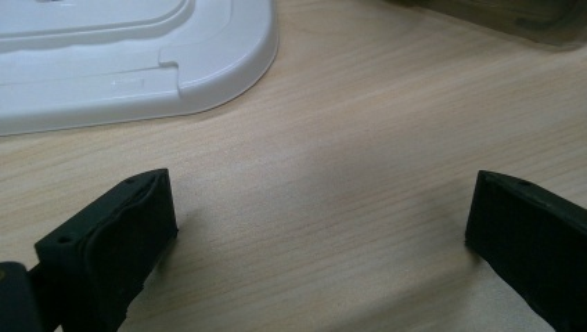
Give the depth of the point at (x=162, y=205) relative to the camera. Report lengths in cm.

7.8 centimeters

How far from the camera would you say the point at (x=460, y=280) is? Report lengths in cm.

9.3 centimeters

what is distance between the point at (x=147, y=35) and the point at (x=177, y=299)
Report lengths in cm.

10.6 centimeters

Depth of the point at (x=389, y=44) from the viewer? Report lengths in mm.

135 millimeters

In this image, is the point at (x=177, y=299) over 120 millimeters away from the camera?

No

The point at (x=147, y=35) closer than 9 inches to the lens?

Yes

